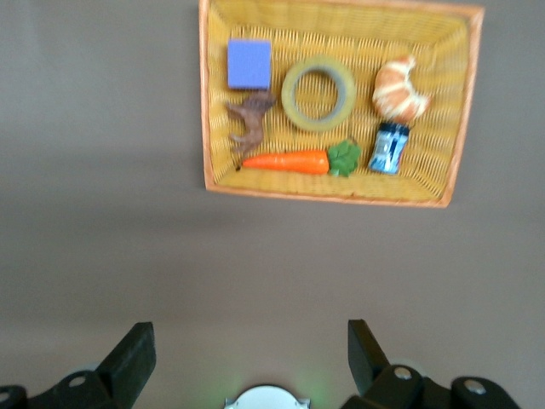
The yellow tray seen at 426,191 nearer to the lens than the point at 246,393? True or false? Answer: True.
